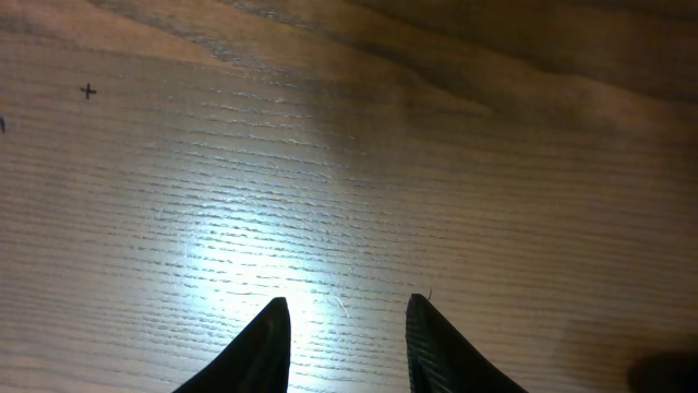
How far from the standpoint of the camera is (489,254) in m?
0.16

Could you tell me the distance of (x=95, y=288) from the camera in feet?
0.53

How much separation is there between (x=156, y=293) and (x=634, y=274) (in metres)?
0.23

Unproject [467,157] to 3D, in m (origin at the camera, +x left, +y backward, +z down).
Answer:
(-0.052, -0.151, -0.016)

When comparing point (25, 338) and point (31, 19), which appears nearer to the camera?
point (31, 19)

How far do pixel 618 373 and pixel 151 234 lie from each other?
9.61 inches

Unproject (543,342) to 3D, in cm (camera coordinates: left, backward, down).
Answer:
(-10.0, -17.8, 7.5)

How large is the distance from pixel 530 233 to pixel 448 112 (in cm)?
6.8

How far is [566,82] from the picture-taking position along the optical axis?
0.14 meters

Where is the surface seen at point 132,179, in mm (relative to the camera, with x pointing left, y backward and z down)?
(90, -148, -6)

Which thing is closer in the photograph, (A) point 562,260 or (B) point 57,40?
(B) point 57,40

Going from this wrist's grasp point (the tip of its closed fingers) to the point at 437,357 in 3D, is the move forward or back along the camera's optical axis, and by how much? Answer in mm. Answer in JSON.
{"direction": "back", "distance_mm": 30}

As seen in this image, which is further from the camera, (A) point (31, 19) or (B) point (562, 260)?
(B) point (562, 260)

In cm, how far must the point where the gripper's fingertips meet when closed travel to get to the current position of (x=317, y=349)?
9.0

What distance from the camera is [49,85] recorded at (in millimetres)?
137

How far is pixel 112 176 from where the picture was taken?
0.483 ft

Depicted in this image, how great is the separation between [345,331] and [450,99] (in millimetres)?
117

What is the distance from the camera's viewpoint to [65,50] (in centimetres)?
13.4

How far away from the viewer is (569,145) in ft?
0.50

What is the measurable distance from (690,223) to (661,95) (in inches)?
2.51

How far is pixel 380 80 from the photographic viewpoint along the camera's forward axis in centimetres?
14.1

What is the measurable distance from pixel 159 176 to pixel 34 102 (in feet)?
0.18

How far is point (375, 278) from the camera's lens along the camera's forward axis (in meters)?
0.16

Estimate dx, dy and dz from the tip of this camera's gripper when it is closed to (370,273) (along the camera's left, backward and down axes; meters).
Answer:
(-0.011, -0.069, 0.001)

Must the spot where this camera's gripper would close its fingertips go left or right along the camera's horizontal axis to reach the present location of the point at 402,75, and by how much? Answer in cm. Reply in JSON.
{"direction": "right", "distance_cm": 2.3}
